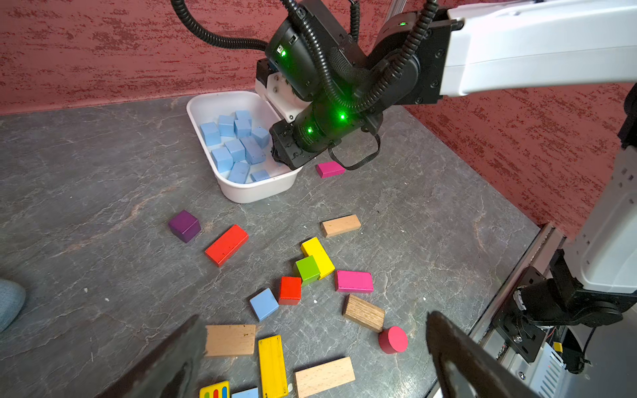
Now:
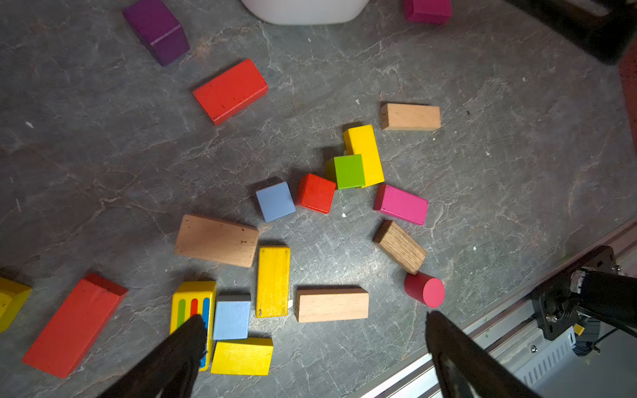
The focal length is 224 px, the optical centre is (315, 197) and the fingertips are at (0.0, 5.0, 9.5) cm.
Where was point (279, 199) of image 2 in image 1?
[266, 301]
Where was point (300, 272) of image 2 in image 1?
[292, 356]
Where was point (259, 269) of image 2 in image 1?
[260, 358]
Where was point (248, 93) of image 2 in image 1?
[237, 242]
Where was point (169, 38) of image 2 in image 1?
[191, 227]
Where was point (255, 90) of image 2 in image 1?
[241, 239]
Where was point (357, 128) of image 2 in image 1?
[307, 241]
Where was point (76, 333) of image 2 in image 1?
out of view
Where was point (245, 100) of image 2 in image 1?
[235, 246]
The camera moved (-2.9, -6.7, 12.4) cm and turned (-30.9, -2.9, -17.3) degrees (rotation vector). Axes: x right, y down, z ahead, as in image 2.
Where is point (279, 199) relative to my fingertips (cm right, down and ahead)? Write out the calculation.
Match in image 1: (266, 301)
Lens distortion: small, but non-square pixels can throw off triangulation
Depth ≈ 21.1 cm
Right of the camera = (x − centre x) × depth / focal length = (279 − 315) × 21.1 / 224 = -3.4 cm
Down from the camera = (y − centre y) × depth / focal length = (199 − 197) × 21.1 / 224 = 0.2 cm
Offset = (right, down, depth) − fingertips = (-3.4, 0.2, 21.1) − (0.0, 5.0, 9.5) = (-3.4, -4.8, 11.6) cm
Between the fingers? no
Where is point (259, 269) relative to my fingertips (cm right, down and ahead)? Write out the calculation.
Match in image 1: (260, 358)
Lens distortion: small, but non-square pixels can throw off triangulation
Depth ≈ 20.4 cm
Right of the camera ≈ -5.1 cm
Down from the camera ≈ 6.2 cm
Offset = (right, down, depth) − fingertips = (-5.1, 6.2, 20.4) − (0.0, 5.0, 9.5) = (-5.1, 1.2, 10.9) cm
Between the fingers? no
